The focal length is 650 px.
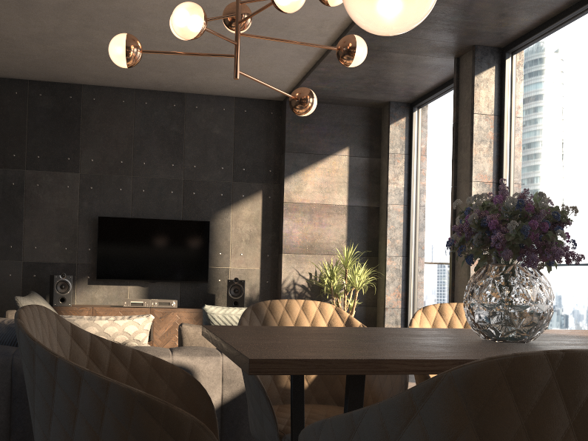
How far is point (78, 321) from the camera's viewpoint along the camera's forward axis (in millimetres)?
2777

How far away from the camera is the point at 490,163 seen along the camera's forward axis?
19.3 ft

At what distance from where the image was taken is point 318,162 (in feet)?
25.8

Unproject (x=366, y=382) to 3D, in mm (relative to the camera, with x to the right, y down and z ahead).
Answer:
(249, 555, 2225)

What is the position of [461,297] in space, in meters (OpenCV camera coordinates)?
(1.51, 0.69, 5.94)

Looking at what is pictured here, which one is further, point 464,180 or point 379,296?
point 379,296

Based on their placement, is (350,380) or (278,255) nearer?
(350,380)

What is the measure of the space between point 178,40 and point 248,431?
4283mm

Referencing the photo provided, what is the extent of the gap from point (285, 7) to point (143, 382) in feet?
7.63

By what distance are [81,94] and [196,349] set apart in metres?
5.45

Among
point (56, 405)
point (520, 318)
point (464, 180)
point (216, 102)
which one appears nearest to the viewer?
point (56, 405)

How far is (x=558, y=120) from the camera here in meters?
5.22

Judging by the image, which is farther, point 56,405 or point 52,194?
point 52,194

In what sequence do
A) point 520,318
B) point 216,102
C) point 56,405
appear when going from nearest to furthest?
point 56,405, point 520,318, point 216,102

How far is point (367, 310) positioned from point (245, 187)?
2087 millimetres

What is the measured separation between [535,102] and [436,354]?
4.72 metres

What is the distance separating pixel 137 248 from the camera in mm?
7371

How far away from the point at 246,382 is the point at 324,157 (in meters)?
6.07

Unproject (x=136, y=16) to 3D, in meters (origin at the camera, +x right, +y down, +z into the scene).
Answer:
(-1.32, -1.69, 5.52)

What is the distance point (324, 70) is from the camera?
671cm

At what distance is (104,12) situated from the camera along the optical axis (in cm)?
544

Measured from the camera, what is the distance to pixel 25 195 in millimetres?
7197

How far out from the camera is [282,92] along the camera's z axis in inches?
168
